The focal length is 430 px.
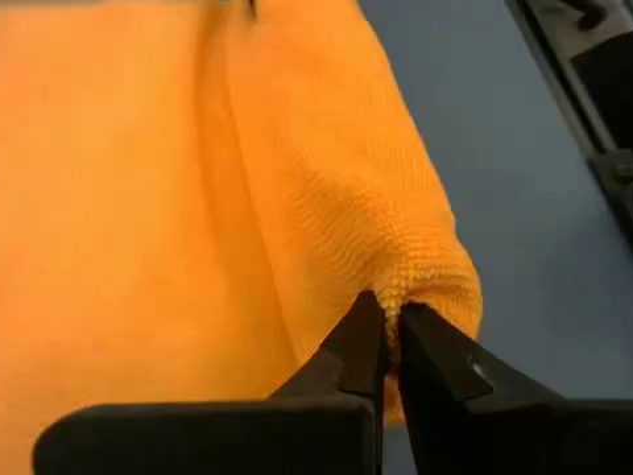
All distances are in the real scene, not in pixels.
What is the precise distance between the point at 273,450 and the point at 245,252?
0.309 ft

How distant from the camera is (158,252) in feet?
0.402

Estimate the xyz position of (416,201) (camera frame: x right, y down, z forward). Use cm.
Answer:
(2.6, -0.9, 10.9)

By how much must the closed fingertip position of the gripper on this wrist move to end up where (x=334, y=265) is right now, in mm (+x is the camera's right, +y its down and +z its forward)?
(-14, -13, 1)

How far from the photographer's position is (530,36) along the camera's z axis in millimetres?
193

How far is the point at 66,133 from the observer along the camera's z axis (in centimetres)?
13.2

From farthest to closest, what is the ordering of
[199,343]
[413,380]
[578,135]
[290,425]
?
[578,135] → [199,343] → [413,380] → [290,425]

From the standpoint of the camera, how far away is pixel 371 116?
0.119 metres

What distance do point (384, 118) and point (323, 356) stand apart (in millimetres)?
74

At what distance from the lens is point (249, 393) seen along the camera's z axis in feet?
0.372

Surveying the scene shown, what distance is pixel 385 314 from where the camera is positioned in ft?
0.303

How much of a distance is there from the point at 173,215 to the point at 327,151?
0.161ft

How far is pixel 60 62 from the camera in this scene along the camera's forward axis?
0.141 meters

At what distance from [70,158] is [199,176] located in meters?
0.036

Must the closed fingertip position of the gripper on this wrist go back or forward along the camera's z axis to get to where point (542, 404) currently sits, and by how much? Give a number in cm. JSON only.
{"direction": "back", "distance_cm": 7.2}

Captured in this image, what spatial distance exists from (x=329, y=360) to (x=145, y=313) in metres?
0.066

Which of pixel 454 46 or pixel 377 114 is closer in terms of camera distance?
pixel 377 114

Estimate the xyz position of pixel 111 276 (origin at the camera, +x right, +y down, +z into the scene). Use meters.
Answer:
(-0.055, 0.010, 0.118)

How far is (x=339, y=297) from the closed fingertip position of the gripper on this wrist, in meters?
0.014

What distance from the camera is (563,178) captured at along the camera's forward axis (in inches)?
6.52

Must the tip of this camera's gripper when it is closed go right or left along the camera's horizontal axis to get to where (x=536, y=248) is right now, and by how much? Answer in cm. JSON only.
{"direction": "right", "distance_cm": 6.2}

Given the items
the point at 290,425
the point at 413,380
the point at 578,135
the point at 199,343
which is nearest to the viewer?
the point at 290,425

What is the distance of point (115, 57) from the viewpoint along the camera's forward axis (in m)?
0.145

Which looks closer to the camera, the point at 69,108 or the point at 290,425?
the point at 290,425

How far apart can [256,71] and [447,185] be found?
7.6 centimetres

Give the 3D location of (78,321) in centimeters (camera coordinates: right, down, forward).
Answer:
(-6.0, 2.1, 11.3)

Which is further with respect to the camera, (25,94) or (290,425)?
(25,94)
